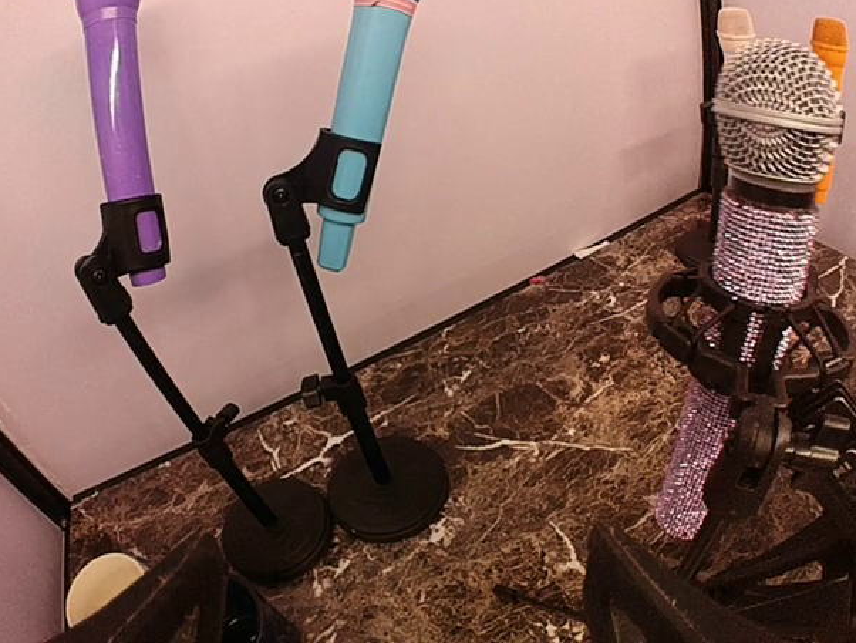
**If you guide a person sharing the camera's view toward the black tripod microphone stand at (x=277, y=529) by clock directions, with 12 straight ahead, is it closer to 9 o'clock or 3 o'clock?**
9 o'clock

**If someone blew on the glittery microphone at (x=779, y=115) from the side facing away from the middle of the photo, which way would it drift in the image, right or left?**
left

